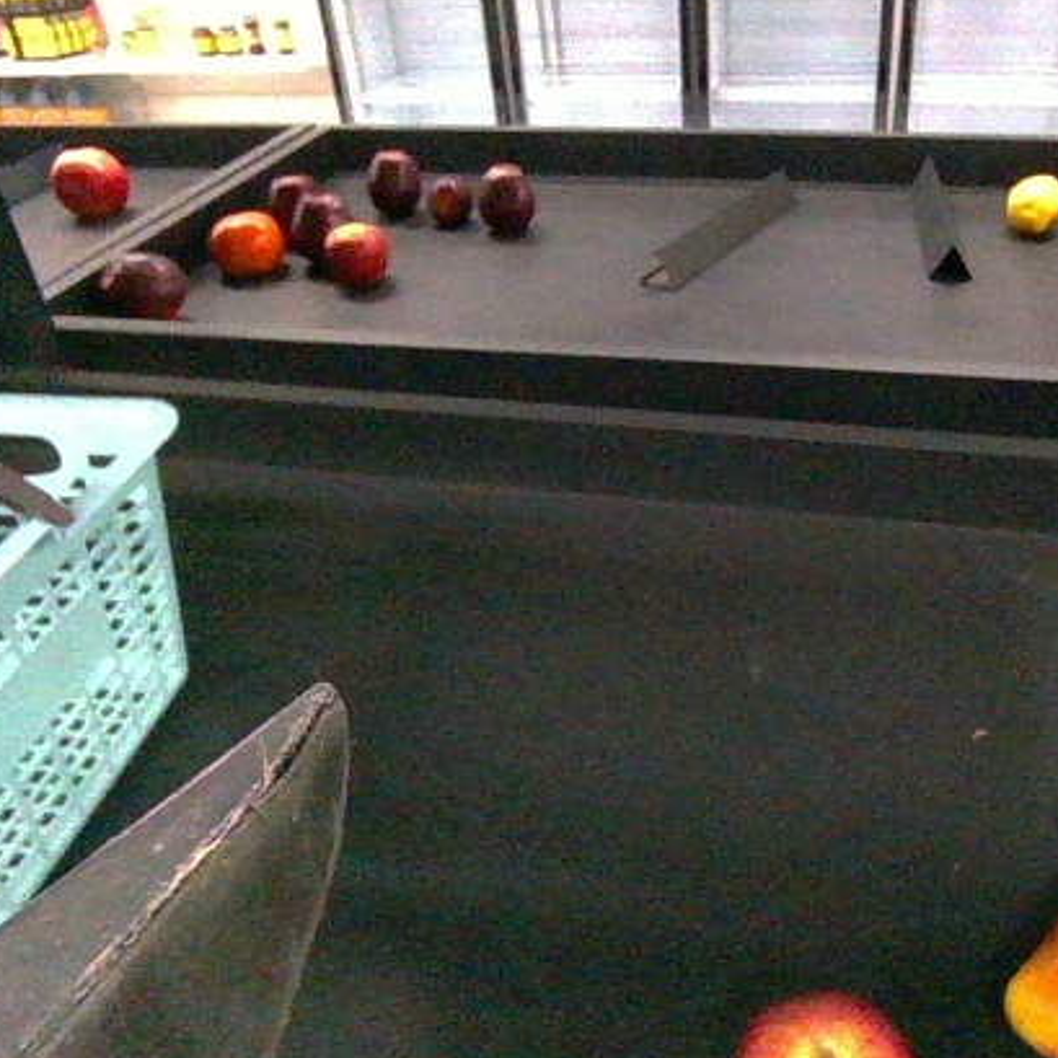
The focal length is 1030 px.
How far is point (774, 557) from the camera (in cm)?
77.0
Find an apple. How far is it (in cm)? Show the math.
Position in the image: (821, 1048)
Edges: (741, 1048), (906, 1048)
Apparent size = 906 − 741 = 165 px
True size ≈ 6.7 cm
Distance = focal length × true size ÷ apparent size = 1030 × 6.7 ÷ 165 = 41.8 cm
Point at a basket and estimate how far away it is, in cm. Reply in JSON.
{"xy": [21, 660], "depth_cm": 48.5}
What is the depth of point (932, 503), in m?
0.792
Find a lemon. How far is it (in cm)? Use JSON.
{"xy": [1038, 195], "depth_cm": 129.0}
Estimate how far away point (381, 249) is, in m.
1.218
